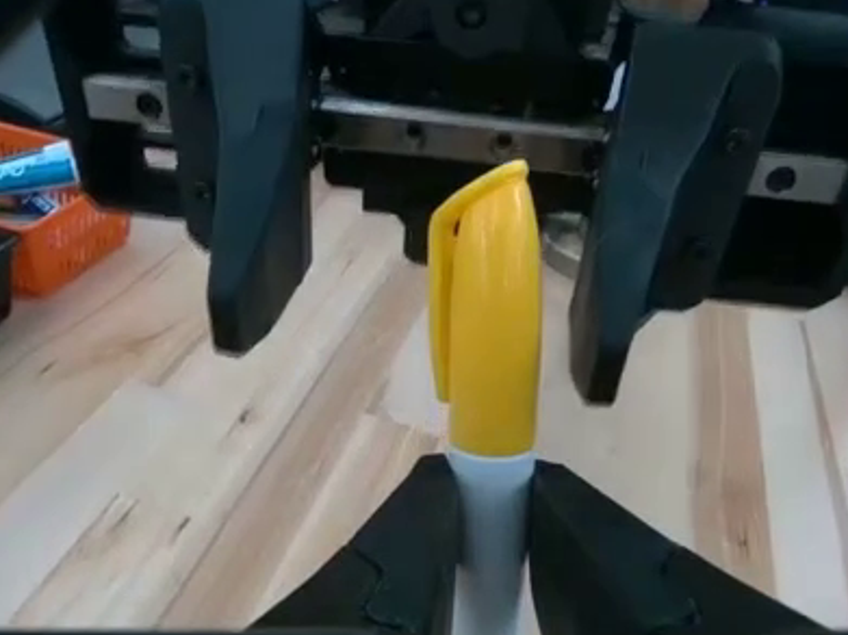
Prompt: Tell me the width of the yellow cap at (484, 241) in the real world. Report lengths in millimeters.
Response: 15 millimeters

Prompt: Can u tell how long the yellow cap at (484, 241) is
Report lengths in millimeters.
Response: 38 millimeters

